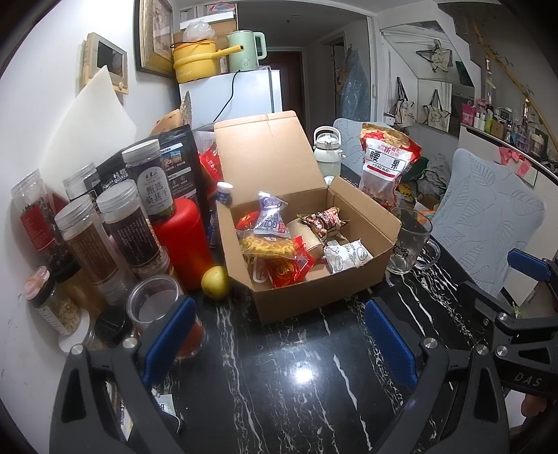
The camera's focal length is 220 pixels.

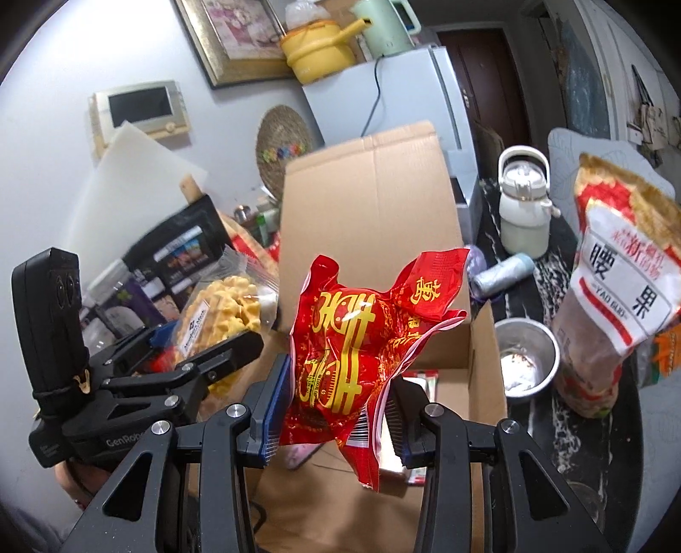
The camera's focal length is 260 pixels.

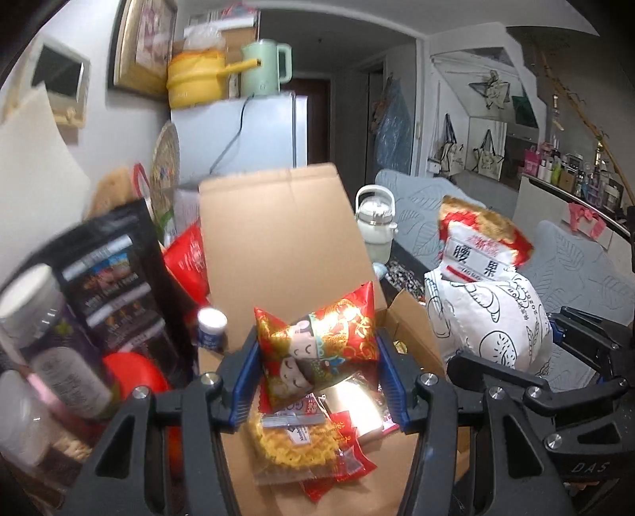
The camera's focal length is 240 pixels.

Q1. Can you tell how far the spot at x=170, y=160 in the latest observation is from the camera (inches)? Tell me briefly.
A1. Close to 18.4 inches.

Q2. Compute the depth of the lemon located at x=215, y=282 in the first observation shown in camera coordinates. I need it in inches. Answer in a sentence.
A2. The depth is 13.2 inches.

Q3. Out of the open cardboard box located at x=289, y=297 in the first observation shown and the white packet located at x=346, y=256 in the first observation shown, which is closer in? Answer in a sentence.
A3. The open cardboard box is closer to the camera.

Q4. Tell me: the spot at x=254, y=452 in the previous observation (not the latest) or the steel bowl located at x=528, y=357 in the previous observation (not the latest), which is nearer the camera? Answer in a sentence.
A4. That would be the spot at x=254, y=452 in the previous observation (not the latest).

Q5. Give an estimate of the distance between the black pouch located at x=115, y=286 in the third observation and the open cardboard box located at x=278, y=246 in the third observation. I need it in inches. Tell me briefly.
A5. Just about 8.4 inches.

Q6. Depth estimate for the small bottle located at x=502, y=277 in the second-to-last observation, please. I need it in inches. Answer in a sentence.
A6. It's 13.4 inches away.

